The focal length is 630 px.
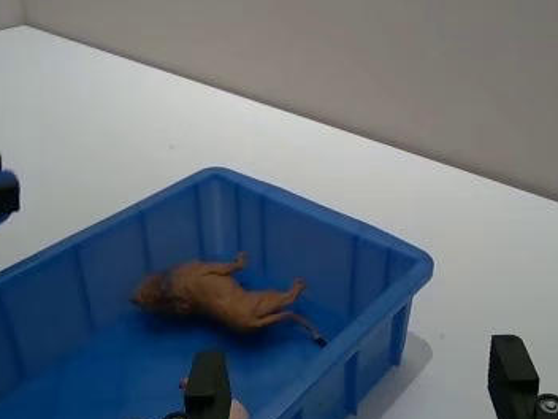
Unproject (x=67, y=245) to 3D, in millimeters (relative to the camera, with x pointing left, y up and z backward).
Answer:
(118, -20, -363)

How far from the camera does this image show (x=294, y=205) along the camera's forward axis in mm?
400

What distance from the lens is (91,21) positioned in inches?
32.98

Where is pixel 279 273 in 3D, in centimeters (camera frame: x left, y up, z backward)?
(-0.1, -4.4, -42.9)

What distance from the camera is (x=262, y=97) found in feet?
2.316

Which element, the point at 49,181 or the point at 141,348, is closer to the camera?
the point at 141,348

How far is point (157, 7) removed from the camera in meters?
0.746

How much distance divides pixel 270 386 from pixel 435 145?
12.63 inches

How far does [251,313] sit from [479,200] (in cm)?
25.0

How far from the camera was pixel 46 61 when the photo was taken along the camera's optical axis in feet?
2.649

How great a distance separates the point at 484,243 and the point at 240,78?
360 millimetres

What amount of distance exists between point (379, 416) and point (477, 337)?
9.3 centimetres

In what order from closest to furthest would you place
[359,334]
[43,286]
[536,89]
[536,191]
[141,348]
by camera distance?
[359,334] < [43,286] < [141,348] < [536,89] < [536,191]

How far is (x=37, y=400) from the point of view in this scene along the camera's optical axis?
1.163 feet

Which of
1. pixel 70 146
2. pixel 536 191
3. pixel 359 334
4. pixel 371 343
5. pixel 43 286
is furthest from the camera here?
pixel 70 146

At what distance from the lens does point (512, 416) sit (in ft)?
0.482

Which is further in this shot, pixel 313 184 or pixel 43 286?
pixel 313 184

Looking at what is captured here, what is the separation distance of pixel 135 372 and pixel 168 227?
0.094 metres

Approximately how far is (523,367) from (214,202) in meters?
0.305

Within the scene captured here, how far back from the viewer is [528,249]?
18.43 inches

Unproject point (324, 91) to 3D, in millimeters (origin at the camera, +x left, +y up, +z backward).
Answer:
(-48, 123, -650)

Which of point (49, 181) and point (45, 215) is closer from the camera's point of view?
point (45, 215)

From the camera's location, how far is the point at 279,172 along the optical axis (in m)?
0.576
